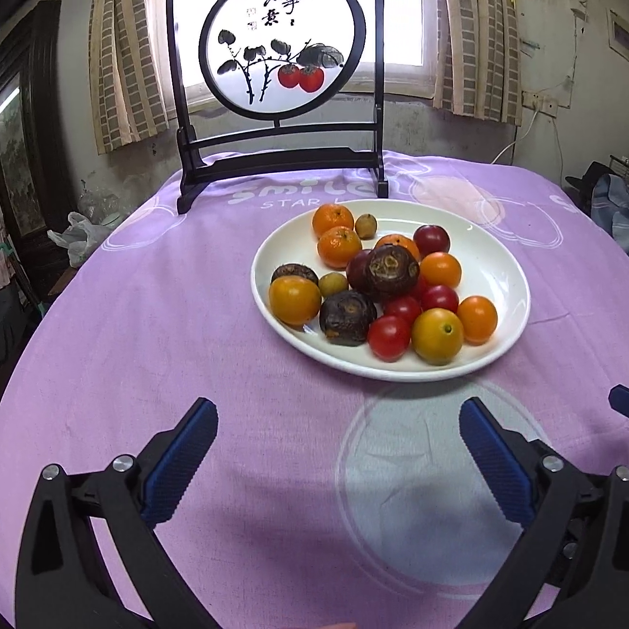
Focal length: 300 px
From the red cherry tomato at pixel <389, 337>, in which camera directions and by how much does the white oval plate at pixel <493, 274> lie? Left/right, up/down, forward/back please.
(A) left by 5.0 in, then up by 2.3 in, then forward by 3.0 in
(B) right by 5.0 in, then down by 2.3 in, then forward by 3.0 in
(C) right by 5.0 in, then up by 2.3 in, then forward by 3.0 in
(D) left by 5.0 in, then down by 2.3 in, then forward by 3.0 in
C
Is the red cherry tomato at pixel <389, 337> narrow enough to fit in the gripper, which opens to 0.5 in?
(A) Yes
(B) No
B
